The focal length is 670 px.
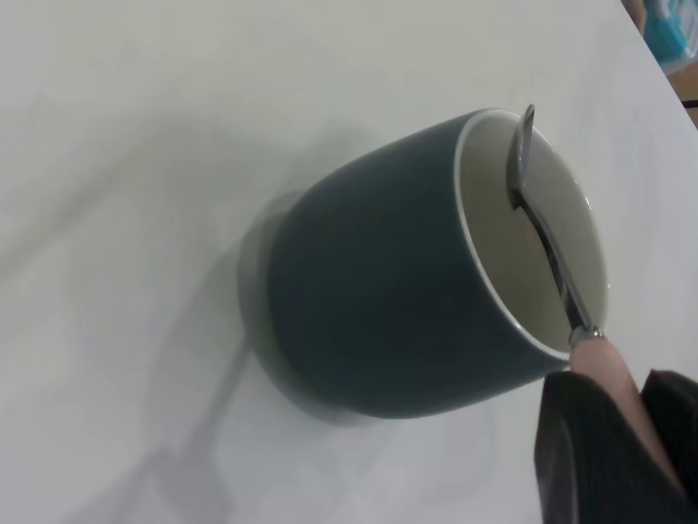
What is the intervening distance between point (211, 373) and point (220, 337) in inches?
0.50

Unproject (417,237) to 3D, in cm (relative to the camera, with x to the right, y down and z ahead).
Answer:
(1.6, -0.9, 18.0)

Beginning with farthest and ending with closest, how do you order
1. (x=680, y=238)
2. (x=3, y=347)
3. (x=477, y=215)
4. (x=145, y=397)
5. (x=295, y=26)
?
(x=680, y=238), (x=295, y=26), (x=477, y=215), (x=145, y=397), (x=3, y=347)

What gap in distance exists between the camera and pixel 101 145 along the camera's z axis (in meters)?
0.208

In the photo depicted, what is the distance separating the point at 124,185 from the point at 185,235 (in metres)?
0.024

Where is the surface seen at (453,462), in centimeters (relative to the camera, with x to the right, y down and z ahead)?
(4.0, 7.9, 27.6)

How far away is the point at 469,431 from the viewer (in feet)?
0.948

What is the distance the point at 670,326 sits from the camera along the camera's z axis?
0.473m

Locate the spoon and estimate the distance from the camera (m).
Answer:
[541, 233], 0.230 m

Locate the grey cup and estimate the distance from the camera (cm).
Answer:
(393, 287), 18.6 cm

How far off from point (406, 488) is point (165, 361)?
107 mm

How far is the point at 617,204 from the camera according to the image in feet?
1.567

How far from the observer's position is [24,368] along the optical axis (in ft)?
0.569

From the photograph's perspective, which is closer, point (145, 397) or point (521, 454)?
point (145, 397)

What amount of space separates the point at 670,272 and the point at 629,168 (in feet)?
0.275

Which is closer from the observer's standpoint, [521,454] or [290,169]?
[290,169]

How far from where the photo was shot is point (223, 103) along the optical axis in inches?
9.78

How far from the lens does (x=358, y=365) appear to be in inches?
8.16

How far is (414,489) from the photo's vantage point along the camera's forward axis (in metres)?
0.256
